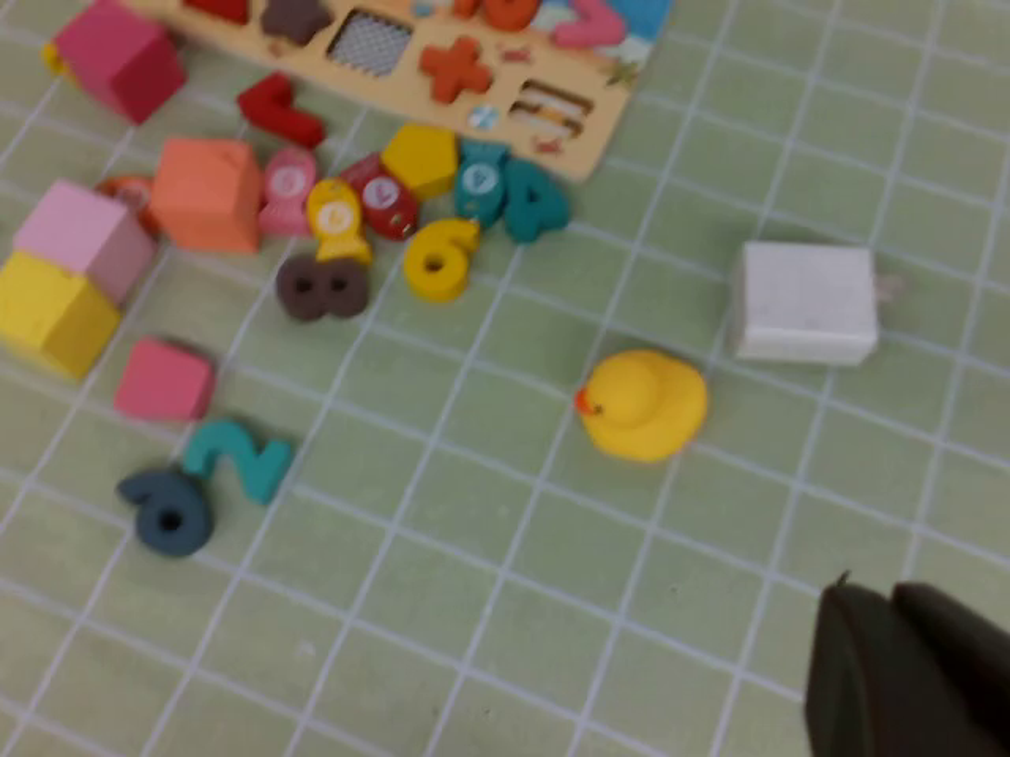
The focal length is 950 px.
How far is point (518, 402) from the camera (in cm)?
42.3
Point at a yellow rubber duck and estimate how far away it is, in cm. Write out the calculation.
Pixel: (644, 404)
Edge pixels: (616, 456), (667, 353)
Apparent size = √((667 - 616)² + (456 - 353)²) = 115 px
Physical size ≈ 5.0 cm
Distance from the camera = focal length × physical size / apparent size = 950 × 5.0 / 115 = 41.3 cm
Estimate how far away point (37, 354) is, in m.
0.392
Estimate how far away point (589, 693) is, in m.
0.378
